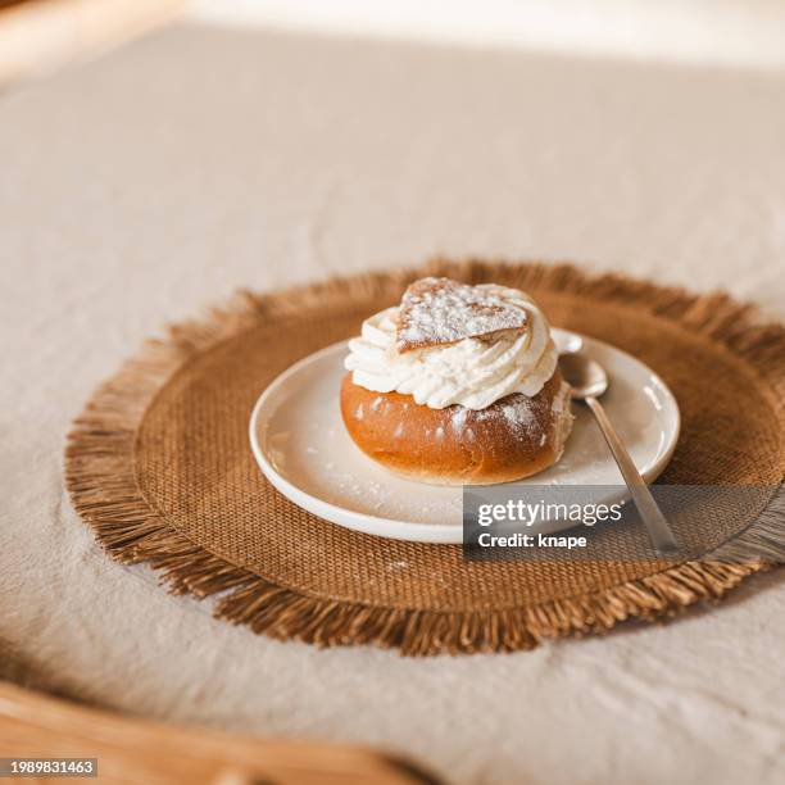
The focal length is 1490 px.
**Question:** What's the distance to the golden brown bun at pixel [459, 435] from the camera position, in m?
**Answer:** It's roughly 0.562 m from the lens.

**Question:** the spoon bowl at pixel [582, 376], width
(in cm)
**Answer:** Best guess: 2.4 cm.

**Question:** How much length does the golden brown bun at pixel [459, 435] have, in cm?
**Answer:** I'd guess 8.3 cm.

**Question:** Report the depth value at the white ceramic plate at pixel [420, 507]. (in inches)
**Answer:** 22.1 in.

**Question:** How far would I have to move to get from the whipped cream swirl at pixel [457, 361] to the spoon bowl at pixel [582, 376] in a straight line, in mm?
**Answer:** Straight line: 84 mm.

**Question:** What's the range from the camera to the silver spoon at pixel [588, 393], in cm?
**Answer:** Its depth is about 61.7 cm.

